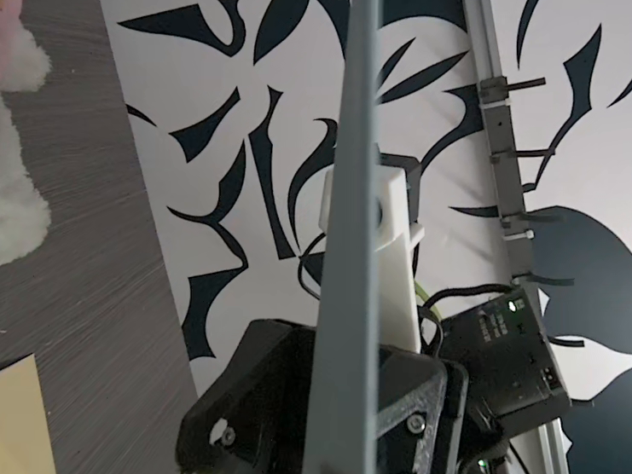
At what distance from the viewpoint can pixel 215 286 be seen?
0.811 m

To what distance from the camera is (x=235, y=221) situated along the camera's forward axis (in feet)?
2.576

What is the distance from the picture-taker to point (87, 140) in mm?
621

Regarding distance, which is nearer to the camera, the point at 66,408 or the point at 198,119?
the point at 66,408

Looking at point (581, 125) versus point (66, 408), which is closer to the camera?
point (66, 408)

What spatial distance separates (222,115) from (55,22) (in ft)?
0.742

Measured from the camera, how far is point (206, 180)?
0.779 metres

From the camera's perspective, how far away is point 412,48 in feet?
2.296

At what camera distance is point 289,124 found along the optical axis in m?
0.745

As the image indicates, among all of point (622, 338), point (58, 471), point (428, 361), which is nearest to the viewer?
point (428, 361)

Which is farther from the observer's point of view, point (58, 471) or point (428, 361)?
point (58, 471)

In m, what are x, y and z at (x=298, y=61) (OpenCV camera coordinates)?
(-0.021, -0.214, 0.725)

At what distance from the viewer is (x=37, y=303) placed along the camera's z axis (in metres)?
0.507

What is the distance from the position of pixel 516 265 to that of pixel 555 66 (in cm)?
23.6

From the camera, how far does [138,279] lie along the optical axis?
682 millimetres

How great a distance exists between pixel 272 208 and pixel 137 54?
0.852 ft

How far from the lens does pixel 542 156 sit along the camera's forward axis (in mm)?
700

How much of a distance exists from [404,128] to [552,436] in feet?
1.404

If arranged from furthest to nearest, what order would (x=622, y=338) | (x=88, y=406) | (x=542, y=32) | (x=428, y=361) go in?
(x=622, y=338) > (x=542, y=32) > (x=88, y=406) > (x=428, y=361)

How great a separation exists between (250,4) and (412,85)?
229 mm

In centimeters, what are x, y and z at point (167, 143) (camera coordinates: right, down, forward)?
(-19.6, -12.1, 77.5)

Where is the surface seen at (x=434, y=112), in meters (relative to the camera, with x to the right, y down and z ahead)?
(0.153, -0.151, 0.712)

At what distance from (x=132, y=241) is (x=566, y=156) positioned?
53.6cm
